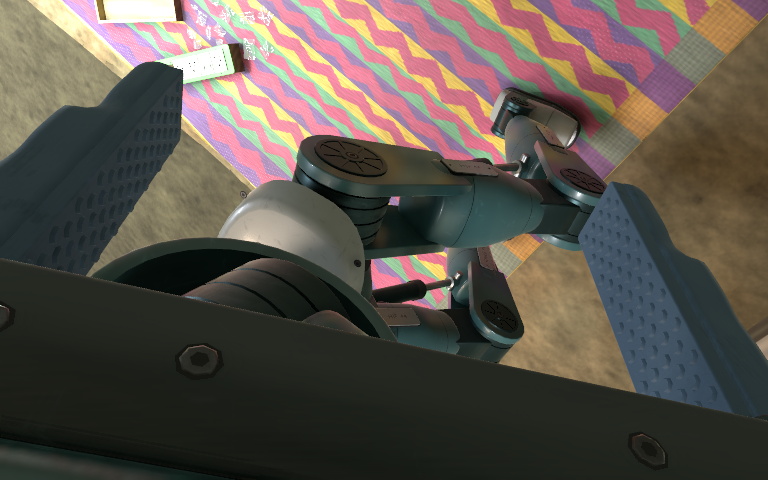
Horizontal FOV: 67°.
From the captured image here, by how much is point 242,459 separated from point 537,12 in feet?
4.358

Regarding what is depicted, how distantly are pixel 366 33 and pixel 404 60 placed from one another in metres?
0.120

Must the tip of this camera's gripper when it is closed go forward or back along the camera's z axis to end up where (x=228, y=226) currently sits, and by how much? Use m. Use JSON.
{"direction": "forward", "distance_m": 0.482}

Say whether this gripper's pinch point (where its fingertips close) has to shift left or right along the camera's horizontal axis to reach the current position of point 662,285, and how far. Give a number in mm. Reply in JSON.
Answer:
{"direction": "right", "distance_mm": 54}

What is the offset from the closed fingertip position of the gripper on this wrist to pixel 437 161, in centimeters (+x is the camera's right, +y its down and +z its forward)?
(6.4, -7.8, 57.5)

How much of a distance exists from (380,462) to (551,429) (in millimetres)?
21

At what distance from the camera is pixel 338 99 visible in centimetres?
151.5

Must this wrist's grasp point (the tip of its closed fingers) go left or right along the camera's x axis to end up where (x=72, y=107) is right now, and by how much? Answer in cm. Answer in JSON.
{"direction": "left", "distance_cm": 6.4}

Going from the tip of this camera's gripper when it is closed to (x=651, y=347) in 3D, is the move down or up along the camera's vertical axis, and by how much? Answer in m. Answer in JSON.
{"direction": "down", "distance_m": 0.043}

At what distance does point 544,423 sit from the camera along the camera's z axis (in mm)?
64

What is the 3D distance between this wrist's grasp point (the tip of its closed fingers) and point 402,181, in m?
0.495

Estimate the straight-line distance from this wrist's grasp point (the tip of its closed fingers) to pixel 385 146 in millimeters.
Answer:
574

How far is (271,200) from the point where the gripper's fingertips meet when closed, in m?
0.467

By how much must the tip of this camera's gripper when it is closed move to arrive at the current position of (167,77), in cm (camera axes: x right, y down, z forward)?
(-5.3, -1.6, -1.9)

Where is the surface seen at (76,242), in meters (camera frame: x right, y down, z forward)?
(-0.052, 0.000, 0.097)

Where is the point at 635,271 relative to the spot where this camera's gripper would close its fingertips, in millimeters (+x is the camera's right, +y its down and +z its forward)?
(54, 28, -20)

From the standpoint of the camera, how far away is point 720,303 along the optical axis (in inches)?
4.63

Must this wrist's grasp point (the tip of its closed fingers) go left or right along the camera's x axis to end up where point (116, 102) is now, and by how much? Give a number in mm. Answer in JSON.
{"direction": "left", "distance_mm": 58}

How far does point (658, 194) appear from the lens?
1250 mm

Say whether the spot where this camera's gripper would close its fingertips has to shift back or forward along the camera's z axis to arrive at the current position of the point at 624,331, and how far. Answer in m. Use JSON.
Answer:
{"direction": "back", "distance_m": 0.022}
